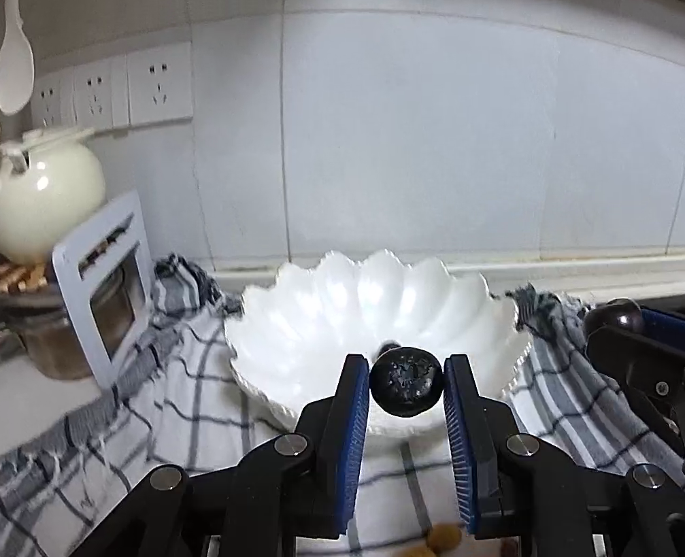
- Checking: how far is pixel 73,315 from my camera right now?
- 32.4 centimeters
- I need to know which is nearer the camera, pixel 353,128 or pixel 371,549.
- Pixel 371,549
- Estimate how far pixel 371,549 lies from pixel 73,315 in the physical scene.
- 31.3 centimeters
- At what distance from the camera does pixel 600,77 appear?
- 41.0 centimeters
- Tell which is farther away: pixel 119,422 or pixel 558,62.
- Pixel 558,62
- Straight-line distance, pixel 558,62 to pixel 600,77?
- 6.8 centimeters
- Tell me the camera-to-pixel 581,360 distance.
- 35.3 centimeters
